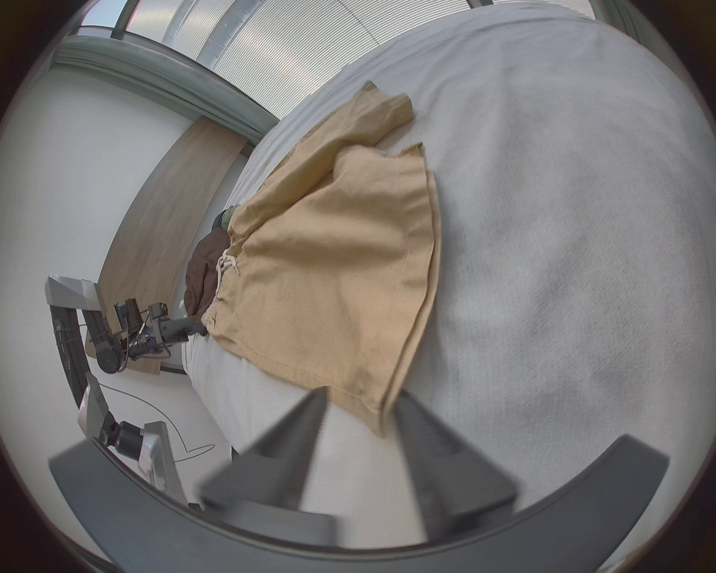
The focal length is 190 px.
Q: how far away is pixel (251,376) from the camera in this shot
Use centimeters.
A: 22.4 centimeters
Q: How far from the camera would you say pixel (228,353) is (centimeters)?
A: 29.7 centimeters
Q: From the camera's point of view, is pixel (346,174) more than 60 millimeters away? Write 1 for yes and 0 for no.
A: 1
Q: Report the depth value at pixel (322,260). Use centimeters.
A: 15.9 centimeters
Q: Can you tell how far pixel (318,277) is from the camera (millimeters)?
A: 165 millimeters
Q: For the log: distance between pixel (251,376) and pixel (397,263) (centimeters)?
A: 23.8 centimeters
